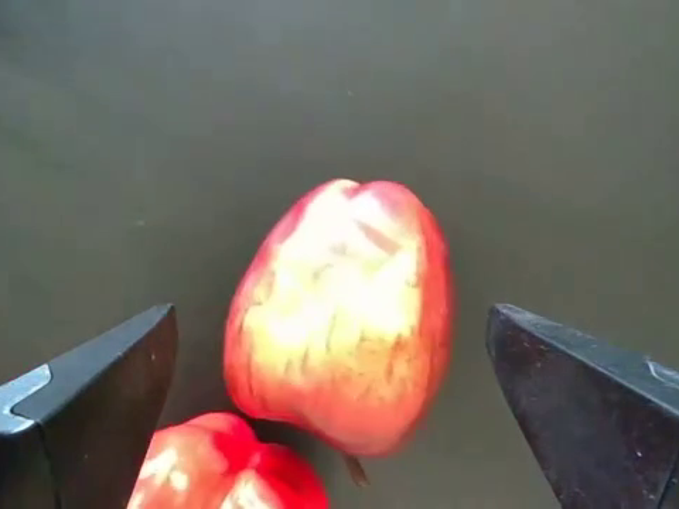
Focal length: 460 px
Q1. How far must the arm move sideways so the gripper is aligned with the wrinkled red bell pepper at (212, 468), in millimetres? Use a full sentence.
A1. Laterally, the wrinkled red bell pepper at (212, 468) lies away from the gripper tips by 35 mm to the left.

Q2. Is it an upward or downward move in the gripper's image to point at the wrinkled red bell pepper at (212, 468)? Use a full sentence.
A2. In image space, the end effector points at the wrinkled red bell pepper at (212, 468) after moving down.

